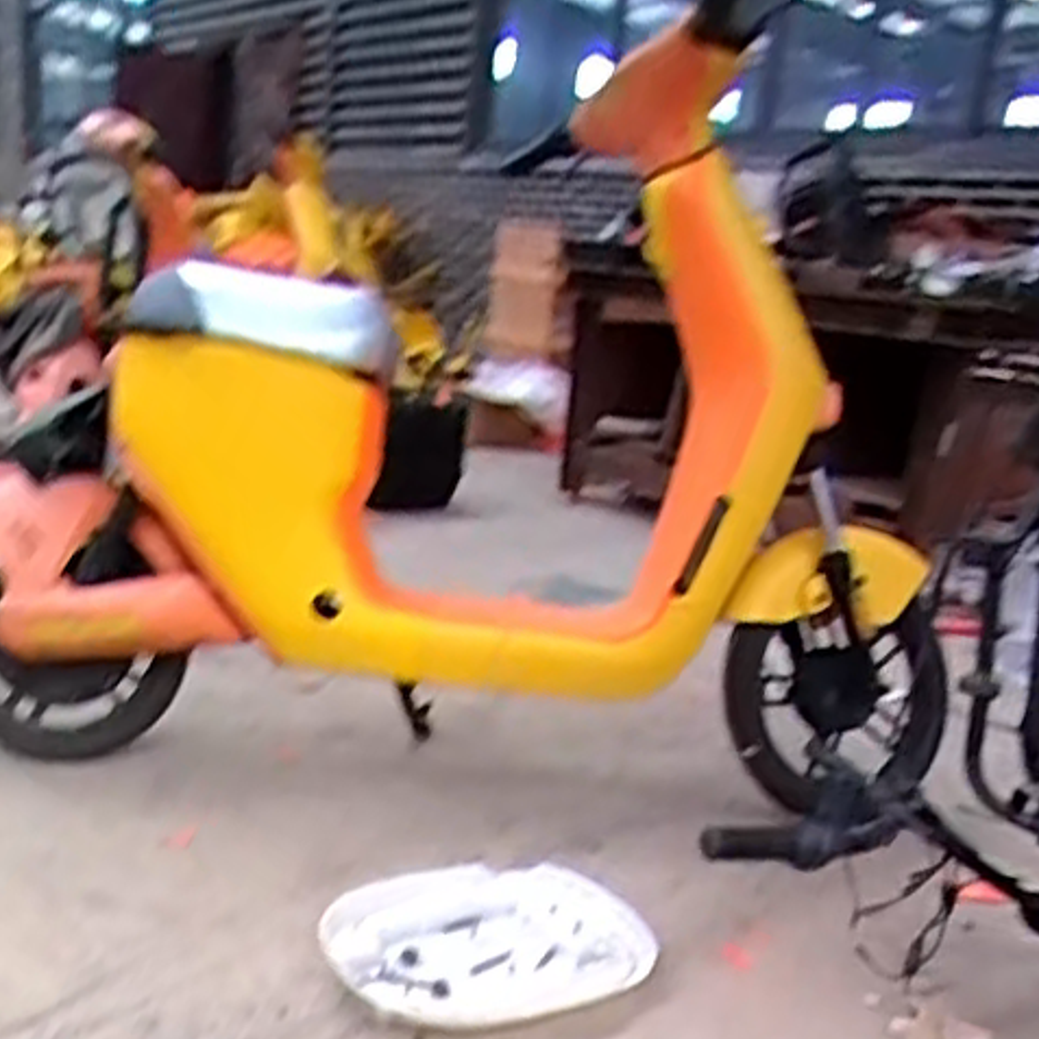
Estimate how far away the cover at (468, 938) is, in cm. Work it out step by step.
Edges: (332, 970), (644, 919)
Physical size ≈ 34.8 cm
Size in pixels = sqrt((644 - 332)^2 + (970 - 919)^2) = 316 px
Focal length ≈ 1250 px
Distance from the camera = focal length * physical size / size in pixels = 1250 * 34.8 / 316 = 137.7 cm
